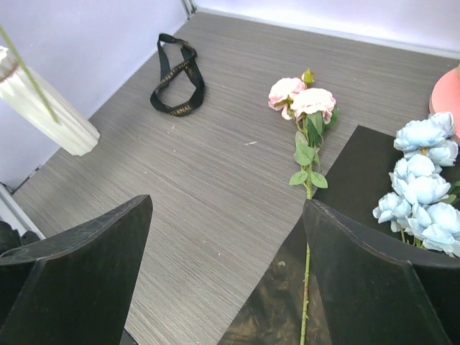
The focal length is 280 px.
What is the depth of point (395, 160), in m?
0.443
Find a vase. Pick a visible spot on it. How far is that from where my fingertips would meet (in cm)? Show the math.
Where the fingertips would meet: at (225, 206), depth ~ 14.9 cm
Vase: at (43, 108), depth ~ 53.0 cm
Forward = object depth - fingertip depth = 53.0 - 14.9 = 38.1 cm
Right of the fingertips ~ -35.4 cm
Down from the fingertips ~ -14.0 cm
Distance = sqrt(forward**2 + right**2 + down**2) = sqrt(38.1**2 + (-35.4)**2 + (-14.0)**2) = 53.9 cm
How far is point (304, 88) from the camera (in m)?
0.517
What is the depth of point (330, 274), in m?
0.111
